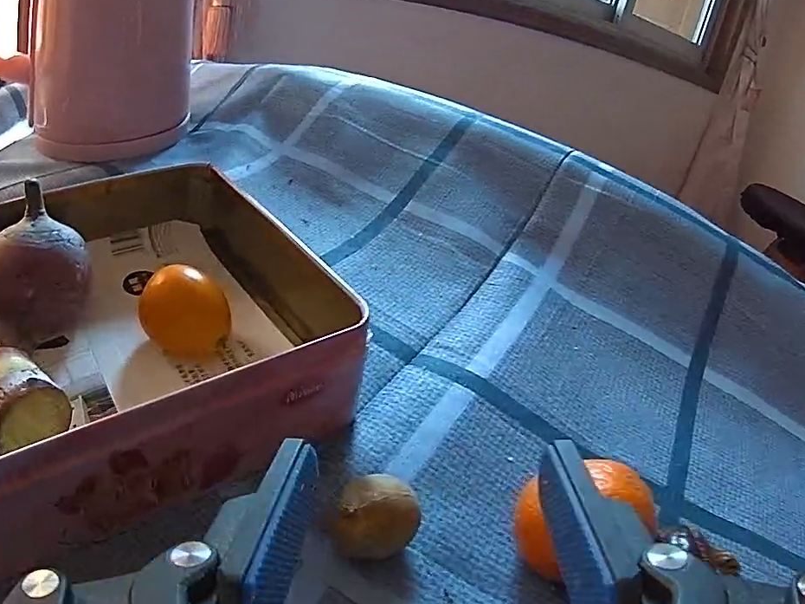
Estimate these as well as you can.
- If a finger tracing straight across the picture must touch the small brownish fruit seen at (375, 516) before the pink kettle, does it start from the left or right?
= right
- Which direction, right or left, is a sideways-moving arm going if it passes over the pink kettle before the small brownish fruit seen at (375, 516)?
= right
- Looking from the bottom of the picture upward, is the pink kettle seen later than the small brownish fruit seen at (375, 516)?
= yes
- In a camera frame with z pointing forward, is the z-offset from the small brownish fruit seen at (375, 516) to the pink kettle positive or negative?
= positive
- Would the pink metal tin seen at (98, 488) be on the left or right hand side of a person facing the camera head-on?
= right
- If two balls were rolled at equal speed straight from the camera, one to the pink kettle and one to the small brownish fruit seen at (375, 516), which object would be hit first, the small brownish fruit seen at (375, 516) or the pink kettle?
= the small brownish fruit
